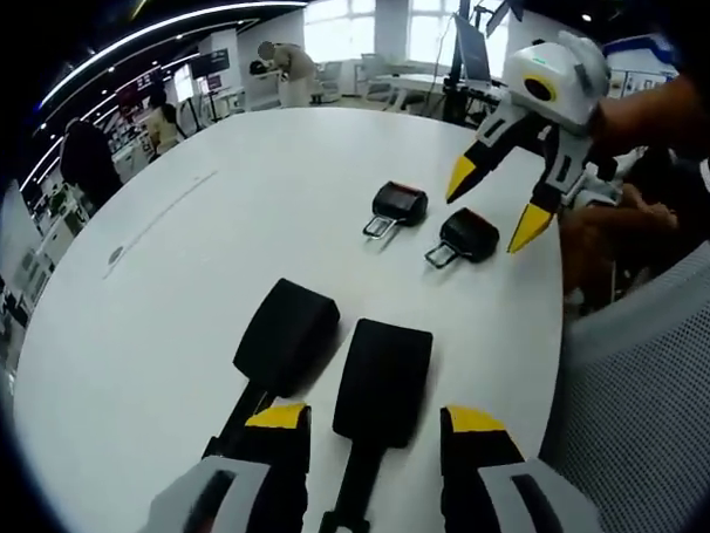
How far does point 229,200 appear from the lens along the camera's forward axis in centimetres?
31.3

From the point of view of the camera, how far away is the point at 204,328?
0.188 meters

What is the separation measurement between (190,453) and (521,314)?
30.3cm

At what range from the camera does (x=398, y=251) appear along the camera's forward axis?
0.764 feet

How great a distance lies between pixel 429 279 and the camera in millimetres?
211

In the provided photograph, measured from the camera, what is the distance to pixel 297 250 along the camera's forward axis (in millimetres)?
241

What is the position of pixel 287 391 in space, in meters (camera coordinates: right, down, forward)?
(-0.046, 0.082, 0.146)

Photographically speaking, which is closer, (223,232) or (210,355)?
(210,355)

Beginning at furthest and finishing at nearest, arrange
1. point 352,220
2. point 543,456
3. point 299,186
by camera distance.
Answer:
point 299,186 > point 352,220 > point 543,456

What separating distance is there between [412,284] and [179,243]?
0.947 ft

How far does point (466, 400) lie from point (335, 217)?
21.8cm

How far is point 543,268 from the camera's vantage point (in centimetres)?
21.4

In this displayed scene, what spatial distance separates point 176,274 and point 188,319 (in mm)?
71

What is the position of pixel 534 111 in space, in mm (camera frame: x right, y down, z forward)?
(166, -155, 156)

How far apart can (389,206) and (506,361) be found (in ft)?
0.604

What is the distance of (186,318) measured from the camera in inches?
7.67

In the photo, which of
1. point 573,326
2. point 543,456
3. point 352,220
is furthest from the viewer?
point 352,220

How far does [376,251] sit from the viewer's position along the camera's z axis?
234 mm

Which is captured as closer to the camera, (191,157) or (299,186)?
(299,186)

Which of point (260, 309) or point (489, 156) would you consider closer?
point (260, 309)

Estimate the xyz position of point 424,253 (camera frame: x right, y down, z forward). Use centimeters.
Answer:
(6.6, -1.3, 23.1)

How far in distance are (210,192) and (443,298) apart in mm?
367

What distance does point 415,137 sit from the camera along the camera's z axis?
42.9 cm
